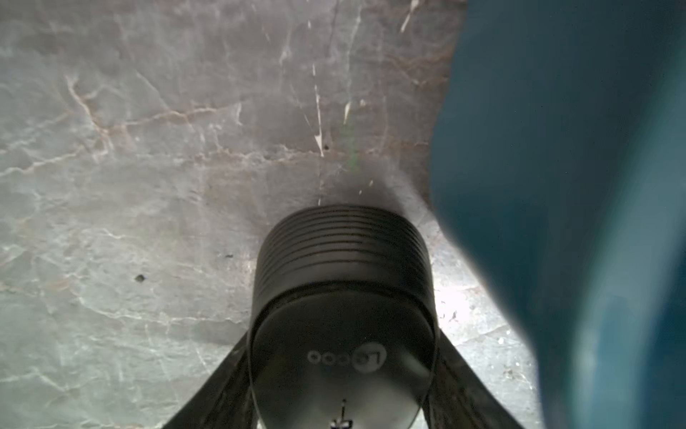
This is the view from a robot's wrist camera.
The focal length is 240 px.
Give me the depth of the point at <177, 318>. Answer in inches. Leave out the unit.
3.6
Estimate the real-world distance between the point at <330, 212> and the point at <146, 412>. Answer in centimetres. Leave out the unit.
11.8
